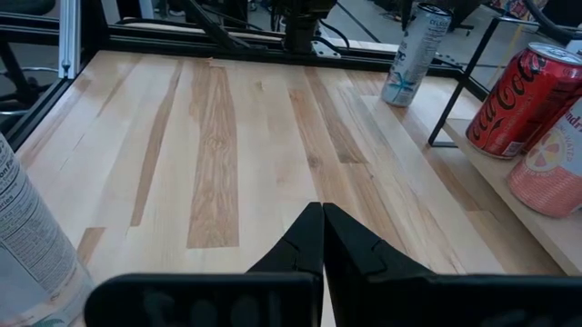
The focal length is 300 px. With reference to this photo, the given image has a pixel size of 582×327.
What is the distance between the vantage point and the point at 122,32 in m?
0.533

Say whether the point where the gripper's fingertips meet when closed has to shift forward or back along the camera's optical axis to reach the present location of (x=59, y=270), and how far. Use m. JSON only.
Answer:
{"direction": "forward", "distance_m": 0.065}

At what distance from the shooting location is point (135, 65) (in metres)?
0.486

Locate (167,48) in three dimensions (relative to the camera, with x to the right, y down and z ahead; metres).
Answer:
(-0.228, -0.210, 0.529)

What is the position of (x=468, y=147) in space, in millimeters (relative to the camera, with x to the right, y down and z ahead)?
(218, -22, 367)

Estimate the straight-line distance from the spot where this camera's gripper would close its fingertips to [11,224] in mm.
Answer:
150

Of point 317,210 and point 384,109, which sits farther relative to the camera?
point 384,109

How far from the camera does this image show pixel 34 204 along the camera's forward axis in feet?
0.500

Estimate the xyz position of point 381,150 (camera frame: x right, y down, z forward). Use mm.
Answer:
(122, -20, 414)

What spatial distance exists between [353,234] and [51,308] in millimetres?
203

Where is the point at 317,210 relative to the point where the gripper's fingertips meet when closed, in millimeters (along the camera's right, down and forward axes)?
(-3, -4, -13)

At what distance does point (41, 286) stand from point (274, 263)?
0.180m

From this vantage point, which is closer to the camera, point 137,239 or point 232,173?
point 137,239

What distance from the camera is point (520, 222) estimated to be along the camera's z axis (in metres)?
0.349

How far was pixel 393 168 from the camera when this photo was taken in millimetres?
389

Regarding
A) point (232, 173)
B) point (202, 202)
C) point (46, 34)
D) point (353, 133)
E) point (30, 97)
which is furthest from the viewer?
point (30, 97)

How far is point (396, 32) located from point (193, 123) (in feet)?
13.309

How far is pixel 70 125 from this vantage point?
35.3 centimetres

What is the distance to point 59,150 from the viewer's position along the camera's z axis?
0.322 metres

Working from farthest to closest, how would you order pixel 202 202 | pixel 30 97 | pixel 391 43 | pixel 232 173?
1. pixel 391 43
2. pixel 30 97
3. pixel 232 173
4. pixel 202 202

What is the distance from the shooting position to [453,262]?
0.293 m

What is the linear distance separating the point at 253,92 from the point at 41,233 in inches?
14.36

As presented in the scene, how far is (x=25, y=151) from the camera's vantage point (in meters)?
0.313

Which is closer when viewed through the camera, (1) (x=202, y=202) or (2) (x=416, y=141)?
(1) (x=202, y=202)

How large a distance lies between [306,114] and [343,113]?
0.065 meters

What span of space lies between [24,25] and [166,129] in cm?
37.8

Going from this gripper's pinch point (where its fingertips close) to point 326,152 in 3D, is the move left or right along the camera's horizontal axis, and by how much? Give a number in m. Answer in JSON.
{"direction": "right", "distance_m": 0.033}
